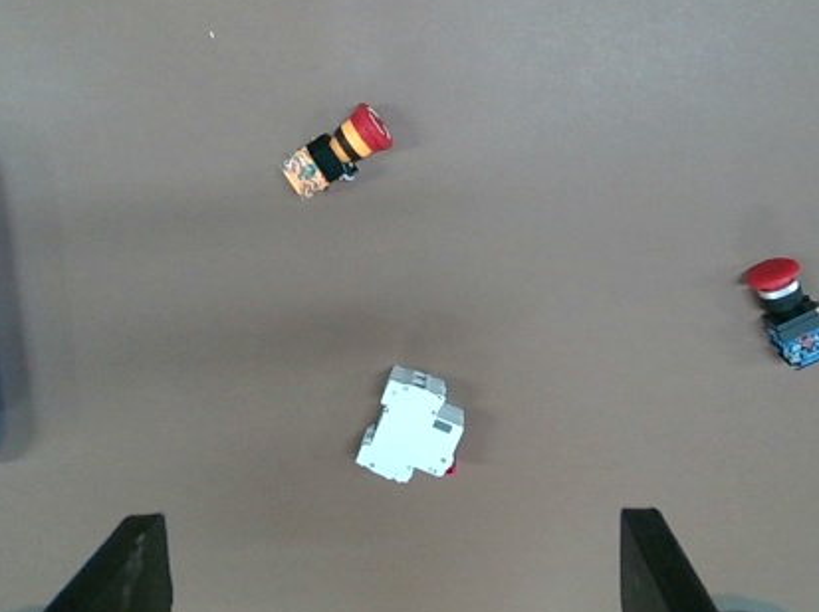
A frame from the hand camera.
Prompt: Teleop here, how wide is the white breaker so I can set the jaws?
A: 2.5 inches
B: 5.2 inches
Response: A: 2.5 inches

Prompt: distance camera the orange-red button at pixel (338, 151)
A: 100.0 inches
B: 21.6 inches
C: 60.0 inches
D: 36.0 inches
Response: B: 21.6 inches

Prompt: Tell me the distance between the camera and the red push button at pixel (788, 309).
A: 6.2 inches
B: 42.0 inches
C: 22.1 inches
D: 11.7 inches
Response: C: 22.1 inches

